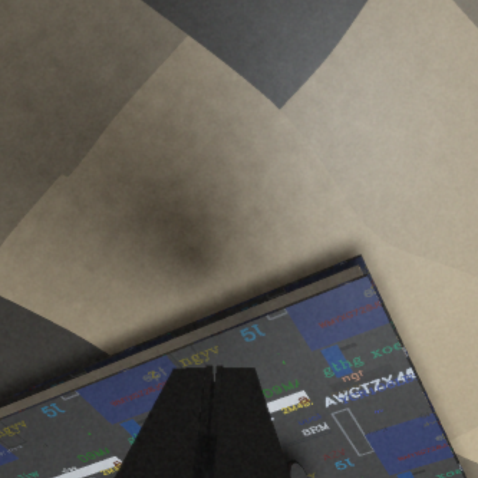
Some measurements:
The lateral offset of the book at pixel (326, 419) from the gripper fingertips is 3 cm to the right.
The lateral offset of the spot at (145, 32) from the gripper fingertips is 1 cm to the left.
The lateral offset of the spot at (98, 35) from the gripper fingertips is 2 cm to the left.
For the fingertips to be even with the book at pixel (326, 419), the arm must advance 2 cm.
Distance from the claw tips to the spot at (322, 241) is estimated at 4 cm.
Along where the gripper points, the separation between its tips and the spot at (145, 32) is 3 cm.
